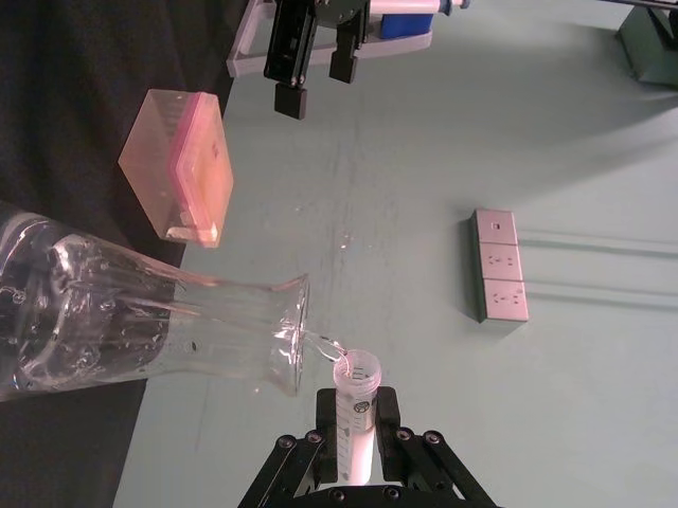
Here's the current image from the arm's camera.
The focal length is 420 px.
Camera-to-test tube located at [357, 406] range?
a) 15.1 centimetres b) 7.3 centimetres

a

For the log: distance between pixel [315, 135] and the test tube located at [357, 406]?
a) 93.5 centimetres b) 43.4 centimetres

a

Find the depth of pixel [160, 175].
a) 42.8 centimetres b) 30.5 centimetres c) 21.7 centimetres

b

Can you tell how much farther the camera is from pixel [315, 135] than from pixel [604, 342]?
a) 68.9 centimetres b) 18.0 centimetres c) 35.2 centimetres d) 135.1 centimetres

b

